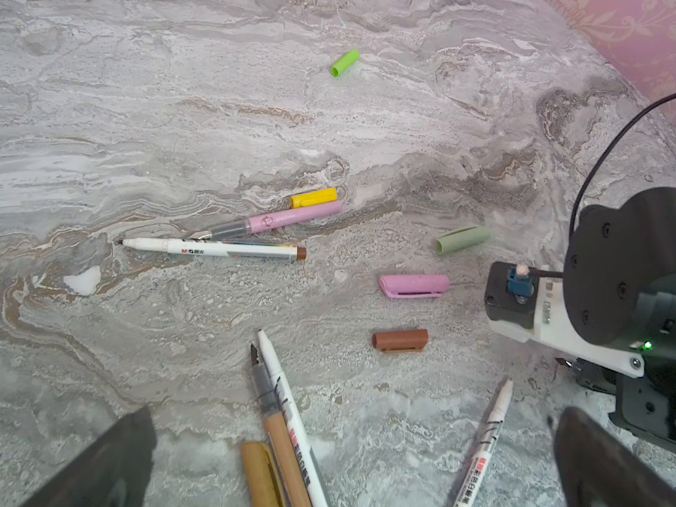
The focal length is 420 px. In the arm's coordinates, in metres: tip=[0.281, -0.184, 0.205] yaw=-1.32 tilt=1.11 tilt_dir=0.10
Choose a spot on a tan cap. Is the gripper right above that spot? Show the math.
Tan cap: at (266, 503)
Where the gripper would land: (261, 482)
Offset right in the picture: about 0.004 m
Offset up in the picture: about -0.009 m
Picture right, in the arm's axes = (cos(yaw), sin(yaw)) = (cos(-1.32), sin(-1.32)) = (0.248, -0.969)
Picture up, in the arm's axes = (-sin(yaw), cos(yaw)) = (0.969, 0.248)
Move = offset right * picture right + offset up * picture up = 0.004 * (0.248, -0.969) + (-0.009) * (0.969, 0.248) = (-0.008, -0.006) m
Goal = tip + move = (0.281, -0.184) + (-0.008, -0.006) = (0.273, -0.190) m
Distance to move = sqrt((-0.008)^2 + (-0.006)^2) = 0.010 m
Lined up (within 0.02 m)? 0.010 < 0.02, so yes
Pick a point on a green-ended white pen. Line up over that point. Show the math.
Green-ended white pen: at (304, 448)
Where the gripper would land: (261, 482)
Offset right in the picture: about 0.024 m
Offset up in the picture: about 0.017 m
Picture right, in the arm's axes = (cos(yaw), sin(yaw)) = (cos(-1.32), sin(-1.32)) = (0.248, -0.969)
Picture up, in the arm's axes = (-sin(yaw), cos(yaw)) = (0.969, 0.248)
Move = offset right * picture right + offset up * picture up = 0.024 * (0.248, -0.969) + 0.017 * (0.969, 0.248) = (0.022, -0.019) m
Goal = tip + move = (0.281, -0.184) + (0.022, -0.019) = (0.303, -0.203) m
Distance to move = sqrt(0.022^2 + (-0.019)^2) = 0.029 m
Lined up already (within 0.02 m)? 0.029 >= 0.02, so no
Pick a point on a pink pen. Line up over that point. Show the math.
Pink pen: at (280, 218)
Where the gripper would land: (261, 482)
Offset right in the picture: about -0.004 m
Offset up in the picture: about 0.165 m
Picture right, in the arm's axes = (cos(yaw), sin(yaw)) = (cos(-1.32), sin(-1.32)) = (0.248, -0.969)
Picture up, in the arm's axes = (-sin(yaw), cos(yaw)) = (0.969, 0.248)
Move = offset right * picture right + offset up * picture up = -0.004 * (0.248, -0.969) + 0.165 * (0.969, 0.248) = (0.159, 0.045) m
Goal = tip + move = (0.281, -0.184) + (0.159, 0.045) = (0.440, -0.139) m
Distance to move = sqrt(0.159^2 + 0.045^2) = 0.165 m
Lined up already (within 0.02 m)? 0.165 >= 0.02, so no
